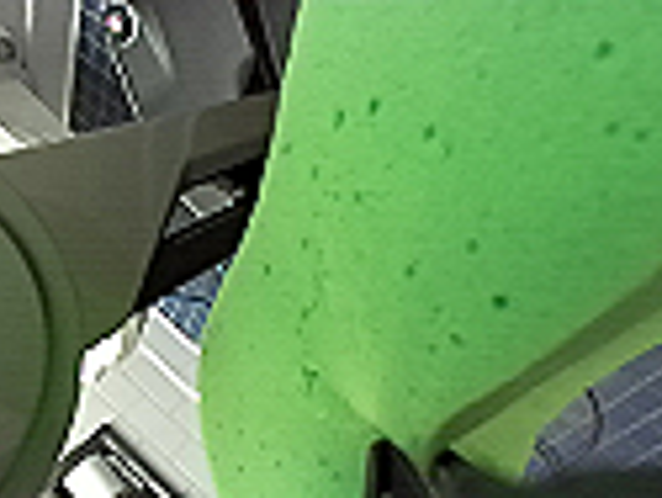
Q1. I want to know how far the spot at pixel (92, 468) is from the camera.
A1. The camera is 37.8 in from the spot at pixel (92, 468).

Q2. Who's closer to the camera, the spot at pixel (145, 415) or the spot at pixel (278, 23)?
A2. It looks like the spot at pixel (278, 23) is nearer.

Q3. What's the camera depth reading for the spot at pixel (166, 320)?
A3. It's 50.3 in away.

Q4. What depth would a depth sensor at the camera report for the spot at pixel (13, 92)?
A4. That's 37.6 in.

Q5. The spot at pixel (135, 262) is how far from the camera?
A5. It's roughly 7.4 in from the lens.

